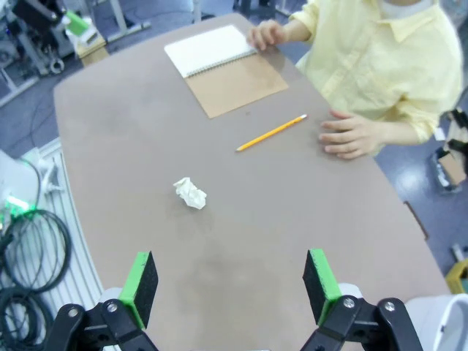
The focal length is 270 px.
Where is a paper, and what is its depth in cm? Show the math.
Location: (189, 193)
Edges: (178, 181), (203, 206)
Span in pixels = sqrt((203 - 178)^2 + (206 - 181)^2) = 35 px
Real span ≈ 6.1 cm
Depth = focal length * real span / span in pixels = 270 * 6.1 / 35 = 47.1 cm
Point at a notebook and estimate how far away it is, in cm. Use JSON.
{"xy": [224, 72], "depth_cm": 59.7}
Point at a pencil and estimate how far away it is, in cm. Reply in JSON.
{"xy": [300, 118], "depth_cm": 54.3}
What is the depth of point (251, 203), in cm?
47.6
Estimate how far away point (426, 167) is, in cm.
153.1
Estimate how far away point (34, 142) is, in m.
1.537
